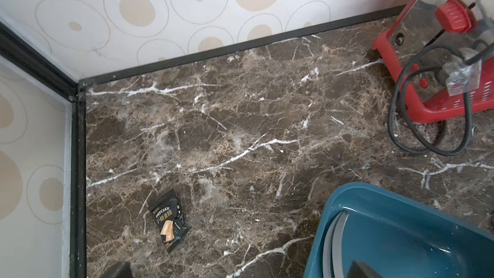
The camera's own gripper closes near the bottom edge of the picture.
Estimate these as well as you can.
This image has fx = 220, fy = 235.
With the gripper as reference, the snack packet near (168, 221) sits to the left.
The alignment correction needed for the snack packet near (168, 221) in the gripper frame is 11.4 cm left and 16.7 cm down.
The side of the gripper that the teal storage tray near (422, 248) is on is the right.
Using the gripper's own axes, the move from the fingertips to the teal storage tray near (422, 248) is 28.0 cm right, 19.3 cm down and 17.3 cm forward.
